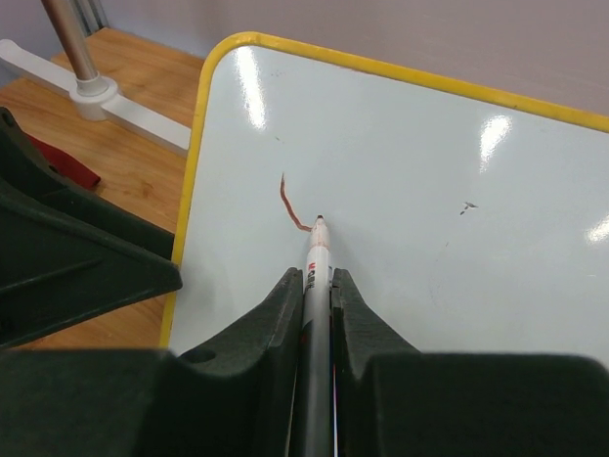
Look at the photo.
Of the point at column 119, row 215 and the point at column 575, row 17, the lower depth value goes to the point at column 119, row 215.
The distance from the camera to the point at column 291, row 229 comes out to 20.6 cm.
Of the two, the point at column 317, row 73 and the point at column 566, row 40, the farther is the point at column 566, row 40.
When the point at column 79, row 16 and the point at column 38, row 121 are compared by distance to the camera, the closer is the point at column 38, row 121.
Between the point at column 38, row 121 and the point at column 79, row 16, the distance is 24.4 cm.
